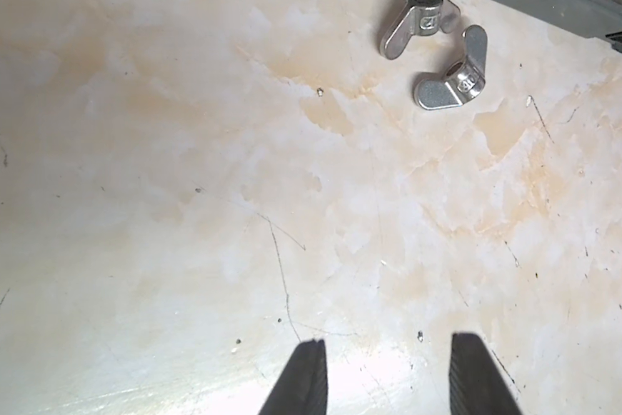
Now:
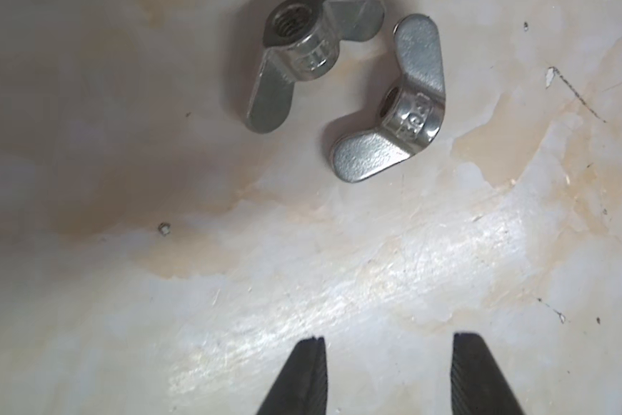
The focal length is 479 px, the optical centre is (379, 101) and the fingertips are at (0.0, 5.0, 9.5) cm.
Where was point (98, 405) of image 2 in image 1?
[253, 188]
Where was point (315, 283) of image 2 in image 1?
[388, 167]
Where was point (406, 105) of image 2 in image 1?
[465, 71]
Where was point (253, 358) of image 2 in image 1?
[345, 200]
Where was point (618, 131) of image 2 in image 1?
[559, 152]
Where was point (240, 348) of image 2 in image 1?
[340, 190]
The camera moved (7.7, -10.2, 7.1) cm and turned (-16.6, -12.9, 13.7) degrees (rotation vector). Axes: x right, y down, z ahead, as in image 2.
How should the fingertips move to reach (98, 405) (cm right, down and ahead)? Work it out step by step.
Same point in image 1: (253, 188)
Lens distortion: small
Corrected for the turn = (253, 188) rotated by (16.6, 12.9, -13.7) degrees = (371, 62)
Parallax in y = 62 - 405 = -343 px
Pixels from centre = 62 - 101 = -39 px
Depth = (focal length * move down - pixels from centre * move ahead) / parallax = (479 * (-10.2) - (-39) * 7.1) / (-343) = (-4885.8 - (-276.9)) / (-343) = -4608.9 / (-343) = 13.4 cm
Right of the camera ~ -7.9 cm
Down from the camera ~ 8.0 cm
Offset = (right, down, depth) - fingertips = (-7.9, 8.0, 13.4) - (0.0, 5.0, 9.5) = (-7.9, 3.0, 3.9) cm
If I closed now, would that point be between the fingertips? no
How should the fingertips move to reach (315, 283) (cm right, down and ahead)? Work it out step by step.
Same point in image 1: (388, 167)
Lens distortion: small
Corrected for the turn = (388, 167) rotated by (16.6, 12.9, -13.7) degrees = (497, 10)
Parallax in y = 10 - 283 = -273 px
Pixels from centre = 10 - 101 = -91 px
Depth = (focal length * move down - pixels from centre * move ahead) / parallax = (479 * (-10.2) - (-91) * 7.1) / (-273) = (-4885.8 - (-646.1)) / (-273) = -4239.7 / (-273) = 15.5 cm
Right of the camera ~ -2.1 cm
Down from the camera ~ 5.5 cm
Offset = (right, down, depth) - fingertips = (-2.1, 5.5, 15.5) - (0.0, 5.0, 9.5) = (-2.1, 0.5, 6.0) cm
If I closed now, would that point be between the fingertips? no
